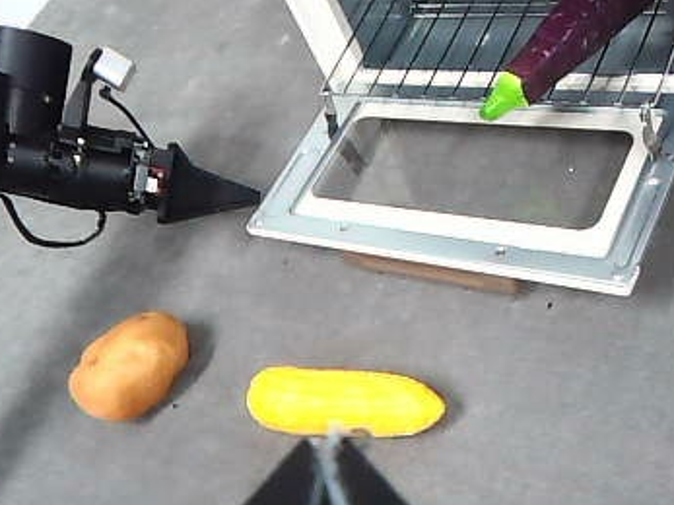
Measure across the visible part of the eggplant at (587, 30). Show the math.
Actual size ~ 4.2 cm
Edges: (556, 2), (606, 46)
Size in the image = sqrt((606 - 556)**2 + (46 - 2)**2) = 67 px
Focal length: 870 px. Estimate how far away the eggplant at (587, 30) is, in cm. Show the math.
Depth = focal length * actual size / size in the image = 870 * 4.2 / 67 = 54.5 cm
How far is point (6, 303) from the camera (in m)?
0.794
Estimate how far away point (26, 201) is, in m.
0.874
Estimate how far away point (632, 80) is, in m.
0.583
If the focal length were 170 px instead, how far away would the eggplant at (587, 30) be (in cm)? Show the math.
Depth = focal length * actual size / size in the image = 170 * 4.2 / 67 = 10.7 cm
